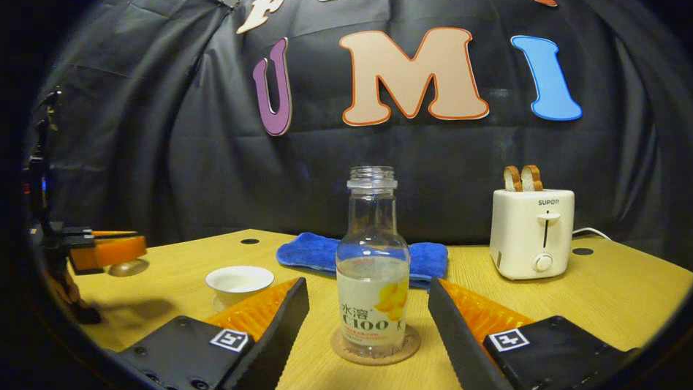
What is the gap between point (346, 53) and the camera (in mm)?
621

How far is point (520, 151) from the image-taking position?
490mm

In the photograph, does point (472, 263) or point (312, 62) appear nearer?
point (472, 263)

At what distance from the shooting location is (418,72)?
0.56 metres

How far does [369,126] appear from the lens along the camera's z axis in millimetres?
645

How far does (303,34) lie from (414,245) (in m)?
0.92

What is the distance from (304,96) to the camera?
2.295 feet

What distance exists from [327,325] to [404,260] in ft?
0.64

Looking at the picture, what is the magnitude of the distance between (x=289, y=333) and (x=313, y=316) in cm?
24.8

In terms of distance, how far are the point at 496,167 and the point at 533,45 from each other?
50.0 centimetres

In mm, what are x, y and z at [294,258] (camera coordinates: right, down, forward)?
(-124, 168, 515)

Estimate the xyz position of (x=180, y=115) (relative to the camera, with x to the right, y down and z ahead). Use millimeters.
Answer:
(-932, -465, 973)

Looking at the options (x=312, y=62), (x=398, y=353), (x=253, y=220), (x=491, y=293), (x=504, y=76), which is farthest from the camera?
(x=253, y=220)

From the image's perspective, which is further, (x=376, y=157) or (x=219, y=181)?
(x=219, y=181)

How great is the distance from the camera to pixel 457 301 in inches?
4.30

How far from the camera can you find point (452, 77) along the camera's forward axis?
52.8 cm

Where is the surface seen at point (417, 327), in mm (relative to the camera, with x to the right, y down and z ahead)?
(94, 215, 269)

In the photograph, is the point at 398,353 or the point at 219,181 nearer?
the point at 398,353

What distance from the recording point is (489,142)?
20.62 inches

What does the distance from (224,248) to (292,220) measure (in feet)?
0.86

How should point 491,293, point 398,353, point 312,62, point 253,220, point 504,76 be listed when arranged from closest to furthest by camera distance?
point 398,353 < point 491,293 < point 504,76 < point 312,62 < point 253,220

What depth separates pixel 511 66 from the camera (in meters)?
0.45

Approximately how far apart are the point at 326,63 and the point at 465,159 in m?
0.56
